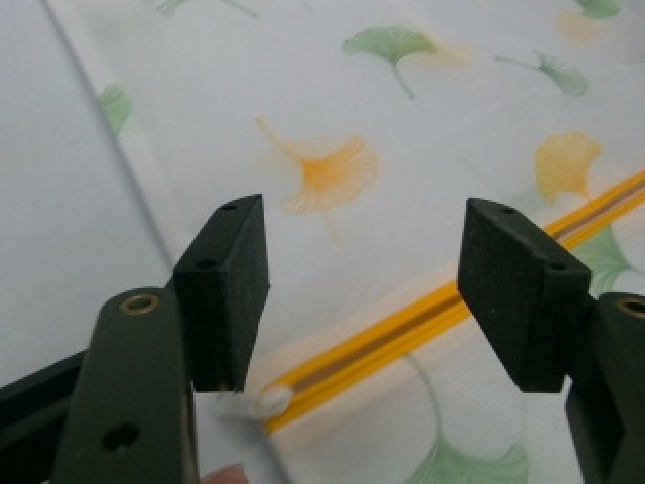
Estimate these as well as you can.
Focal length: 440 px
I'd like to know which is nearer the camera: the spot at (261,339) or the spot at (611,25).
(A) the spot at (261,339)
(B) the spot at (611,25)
A
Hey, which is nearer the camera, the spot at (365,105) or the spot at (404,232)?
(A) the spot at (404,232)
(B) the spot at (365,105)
A
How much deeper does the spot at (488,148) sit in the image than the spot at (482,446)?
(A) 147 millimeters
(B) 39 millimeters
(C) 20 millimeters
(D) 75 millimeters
D
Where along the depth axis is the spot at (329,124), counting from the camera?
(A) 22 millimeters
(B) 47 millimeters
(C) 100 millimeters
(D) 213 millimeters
D
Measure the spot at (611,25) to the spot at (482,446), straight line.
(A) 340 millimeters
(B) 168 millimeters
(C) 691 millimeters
A
